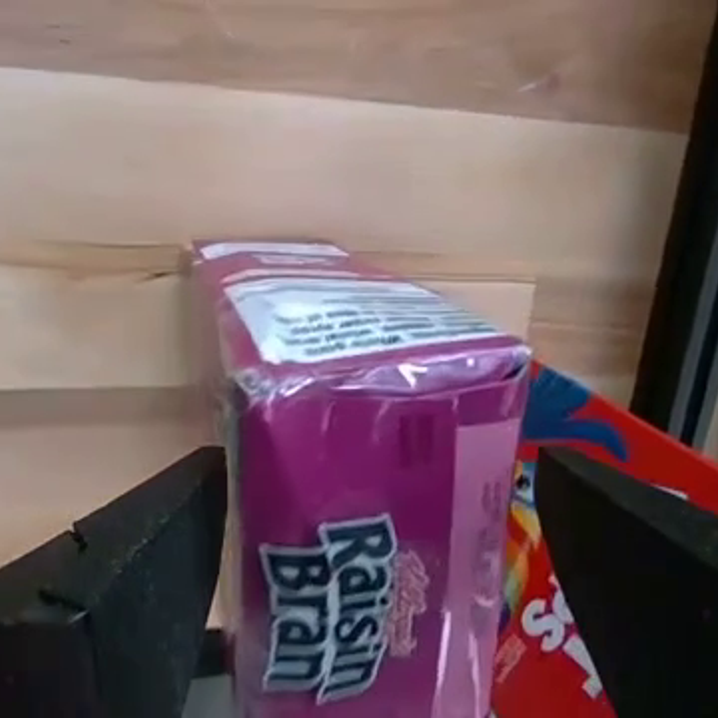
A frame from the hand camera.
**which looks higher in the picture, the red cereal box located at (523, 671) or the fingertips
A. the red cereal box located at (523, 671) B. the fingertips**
B

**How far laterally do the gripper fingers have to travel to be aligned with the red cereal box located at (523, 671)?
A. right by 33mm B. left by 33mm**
A

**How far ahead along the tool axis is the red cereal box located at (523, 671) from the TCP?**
15mm

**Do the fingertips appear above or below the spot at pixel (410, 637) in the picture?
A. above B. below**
A

